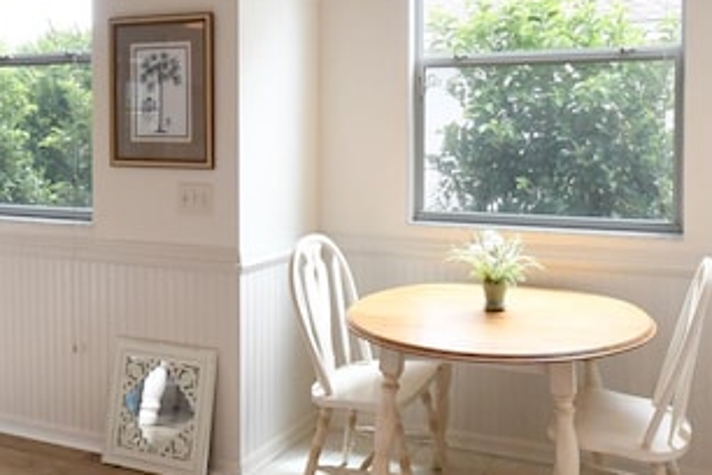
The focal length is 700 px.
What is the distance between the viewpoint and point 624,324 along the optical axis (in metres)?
2.19

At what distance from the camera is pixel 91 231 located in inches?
119

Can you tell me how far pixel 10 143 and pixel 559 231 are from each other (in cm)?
248

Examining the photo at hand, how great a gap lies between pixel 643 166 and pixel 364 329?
50.5 inches

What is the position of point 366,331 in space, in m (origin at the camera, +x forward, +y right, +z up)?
(2.23, 0.04, -0.28)

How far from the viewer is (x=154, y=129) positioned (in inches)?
111

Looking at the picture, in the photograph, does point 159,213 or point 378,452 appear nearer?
point 378,452

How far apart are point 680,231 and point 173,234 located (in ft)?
6.41

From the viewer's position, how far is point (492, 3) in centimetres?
280

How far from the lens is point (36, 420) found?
3.27m

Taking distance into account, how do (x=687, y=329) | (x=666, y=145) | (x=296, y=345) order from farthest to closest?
(x=296, y=345)
(x=666, y=145)
(x=687, y=329)

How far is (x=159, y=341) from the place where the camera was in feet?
9.60

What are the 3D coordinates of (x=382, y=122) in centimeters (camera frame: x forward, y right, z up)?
(300, 12, 50)

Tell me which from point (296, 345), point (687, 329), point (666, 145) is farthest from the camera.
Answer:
point (296, 345)

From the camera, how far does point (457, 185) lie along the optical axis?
2.97 meters

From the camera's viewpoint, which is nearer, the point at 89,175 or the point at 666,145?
the point at 666,145

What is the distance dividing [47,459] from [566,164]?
2.39m

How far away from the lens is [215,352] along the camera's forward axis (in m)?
2.82

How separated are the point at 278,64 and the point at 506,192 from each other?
1073 millimetres

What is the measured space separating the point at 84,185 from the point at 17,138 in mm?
438

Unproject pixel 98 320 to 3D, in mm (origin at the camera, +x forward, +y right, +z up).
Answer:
(3055, -1039, -324)

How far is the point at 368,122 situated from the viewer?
119 inches
